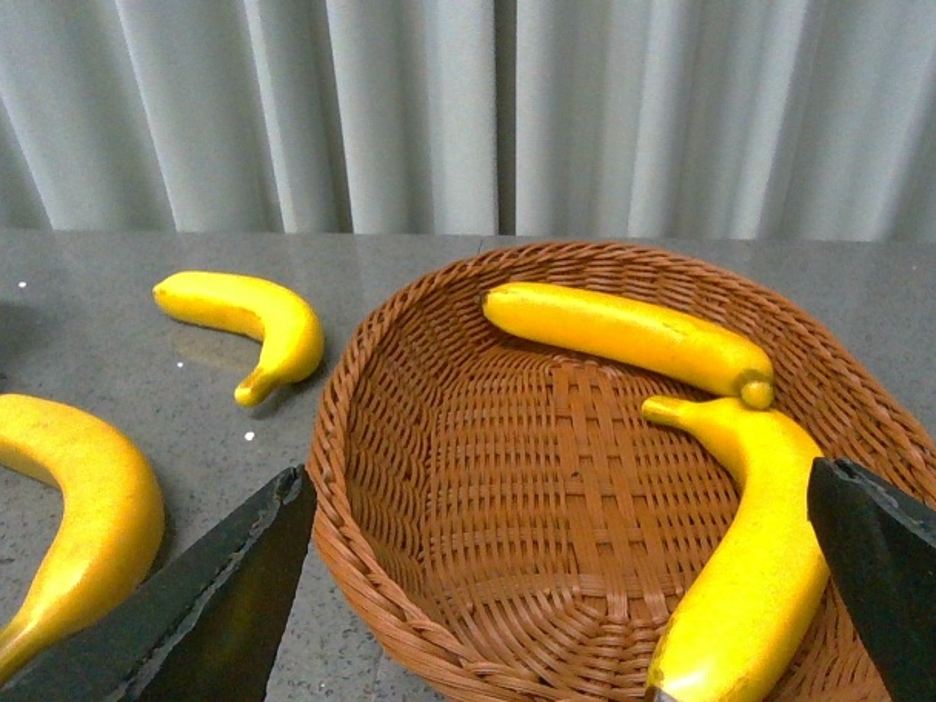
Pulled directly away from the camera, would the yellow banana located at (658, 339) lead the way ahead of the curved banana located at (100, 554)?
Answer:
yes
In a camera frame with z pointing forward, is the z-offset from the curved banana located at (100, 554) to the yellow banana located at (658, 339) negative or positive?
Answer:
positive
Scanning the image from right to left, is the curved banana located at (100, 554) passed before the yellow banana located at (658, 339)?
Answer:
no
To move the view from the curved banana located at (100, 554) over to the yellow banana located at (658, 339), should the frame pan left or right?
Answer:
right
